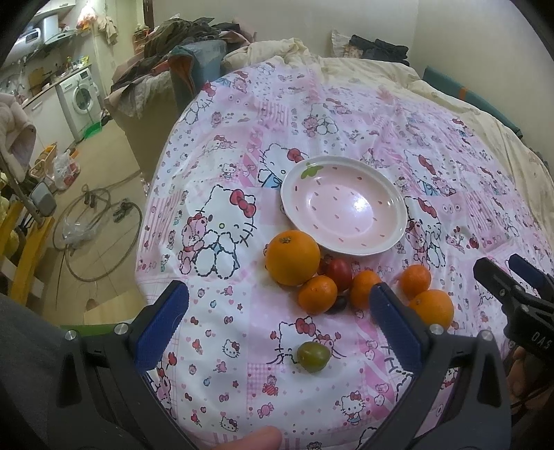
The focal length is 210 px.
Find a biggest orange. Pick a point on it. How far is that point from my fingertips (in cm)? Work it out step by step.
Where the fingertips would meet: pixel (277, 277), depth ≈ 13.1 cm
Biggest orange: pixel (293, 253), depth ≈ 21.6 cm
Ahead = object depth - fingertip depth = 21.6 - 13.1 = 8.5 cm
Right of the fingertips ≈ 1.6 cm
Down from the fingertips ≈ -0.2 cm
Straight-line distance = √(ahead² + right² + down²) = √(8.5² + 1.6² + (-0.2)²) = 8.7 cm
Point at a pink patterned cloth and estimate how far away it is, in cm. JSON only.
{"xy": [229, 377], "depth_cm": 15.8}
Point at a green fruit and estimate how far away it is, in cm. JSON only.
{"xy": [312, 355], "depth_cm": 16.7}
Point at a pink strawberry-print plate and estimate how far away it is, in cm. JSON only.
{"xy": [339, 200], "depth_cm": 33.3}
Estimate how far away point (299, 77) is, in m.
0.590
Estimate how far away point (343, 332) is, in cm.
20.3
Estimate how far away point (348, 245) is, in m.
0.276
